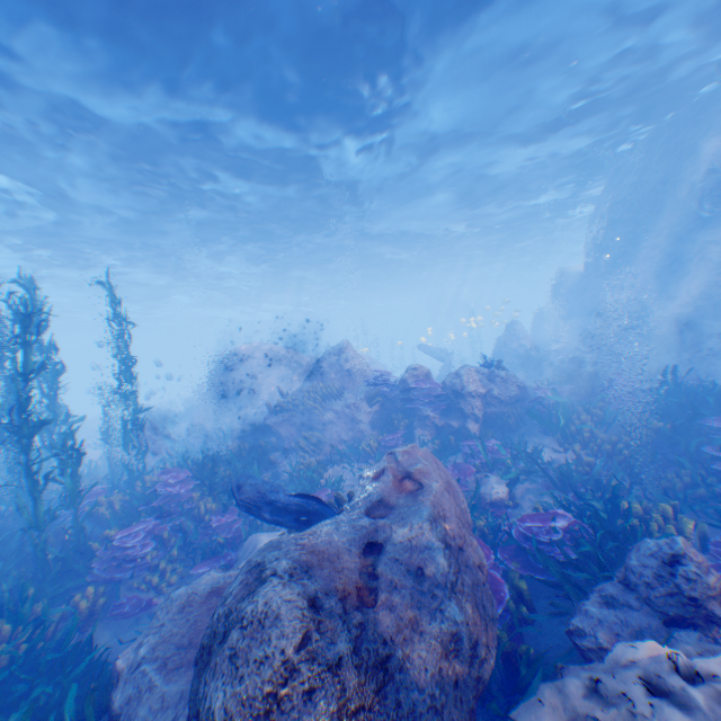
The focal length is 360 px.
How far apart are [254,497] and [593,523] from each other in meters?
6.36

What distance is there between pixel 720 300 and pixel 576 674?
20.1 metres

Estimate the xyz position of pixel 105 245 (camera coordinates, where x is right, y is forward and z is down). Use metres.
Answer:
(-15.94, 22.52, -7.21)

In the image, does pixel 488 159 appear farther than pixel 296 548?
Yes

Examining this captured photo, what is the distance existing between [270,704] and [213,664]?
29.0 inches

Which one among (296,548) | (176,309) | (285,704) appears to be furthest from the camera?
(176,309)

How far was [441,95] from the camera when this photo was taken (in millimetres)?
12594

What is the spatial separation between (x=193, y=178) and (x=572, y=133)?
17.0 m

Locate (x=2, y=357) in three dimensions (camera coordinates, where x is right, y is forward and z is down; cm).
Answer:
(-996, 1004, -8)

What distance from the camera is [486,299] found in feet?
186

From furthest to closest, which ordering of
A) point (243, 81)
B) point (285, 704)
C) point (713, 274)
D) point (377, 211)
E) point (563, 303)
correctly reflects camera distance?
point (563, 303) → point (377, 211) → point (713, 274) → point (243, 81) → point (285, 704)

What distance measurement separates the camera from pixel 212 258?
27656 millimetres

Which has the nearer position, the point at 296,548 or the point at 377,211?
the point at 296,548

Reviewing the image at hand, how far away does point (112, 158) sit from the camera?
13961mm

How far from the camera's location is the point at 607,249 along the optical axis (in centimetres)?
2042

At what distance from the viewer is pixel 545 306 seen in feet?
99.0

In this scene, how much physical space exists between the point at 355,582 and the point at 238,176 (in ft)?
56.7

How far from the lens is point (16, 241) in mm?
20484

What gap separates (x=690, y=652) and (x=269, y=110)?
50.7 ft

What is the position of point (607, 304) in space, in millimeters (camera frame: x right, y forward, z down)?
(14737, 21484, -3323)

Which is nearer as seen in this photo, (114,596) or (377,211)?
(114,596)

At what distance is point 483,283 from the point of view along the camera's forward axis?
54906 mm

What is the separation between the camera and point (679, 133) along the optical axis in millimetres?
15570
